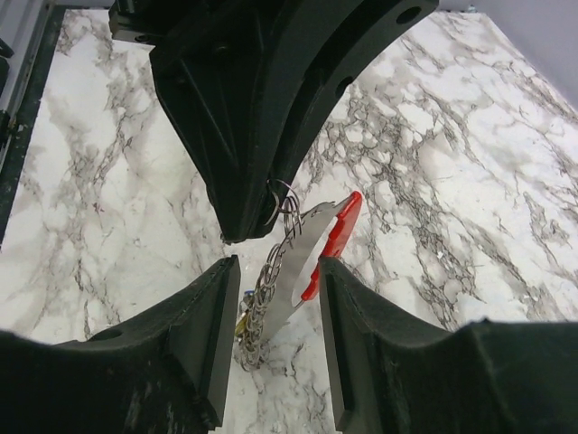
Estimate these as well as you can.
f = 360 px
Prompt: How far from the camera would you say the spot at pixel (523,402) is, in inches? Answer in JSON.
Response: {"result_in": 1.1}

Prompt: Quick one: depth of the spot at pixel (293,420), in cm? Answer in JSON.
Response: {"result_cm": 25.7}

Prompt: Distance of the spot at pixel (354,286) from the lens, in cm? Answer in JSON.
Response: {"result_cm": 10.6}

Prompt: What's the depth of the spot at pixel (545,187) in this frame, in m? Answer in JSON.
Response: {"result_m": 0.416}

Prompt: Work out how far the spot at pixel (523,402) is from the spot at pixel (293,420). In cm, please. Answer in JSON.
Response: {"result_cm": 26.5}

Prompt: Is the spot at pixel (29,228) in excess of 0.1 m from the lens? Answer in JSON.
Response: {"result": true}

